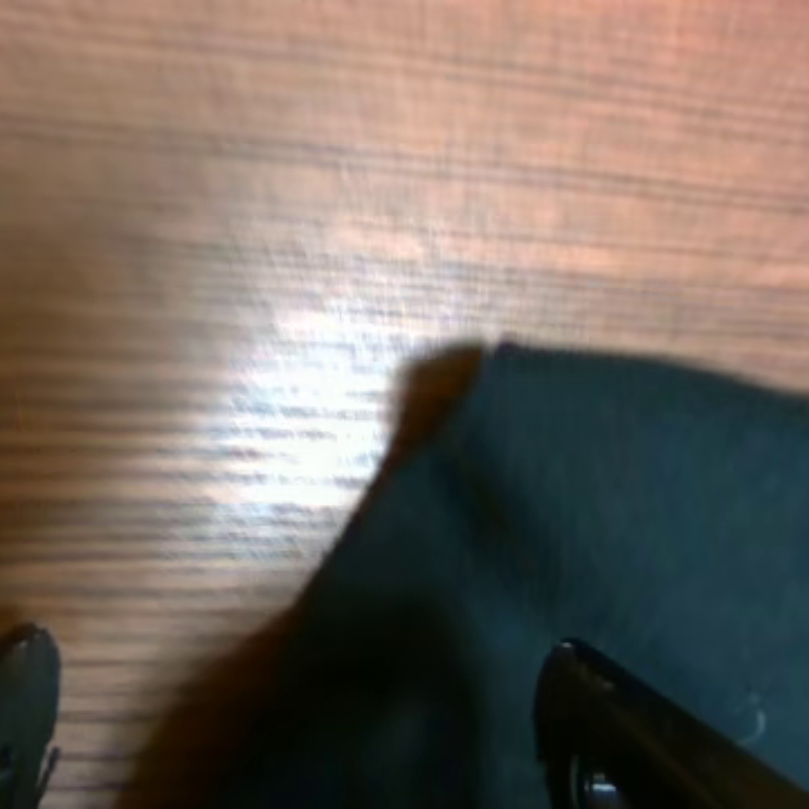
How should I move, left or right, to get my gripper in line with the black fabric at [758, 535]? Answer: Right.
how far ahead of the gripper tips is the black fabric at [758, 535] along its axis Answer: 36 millimetres.
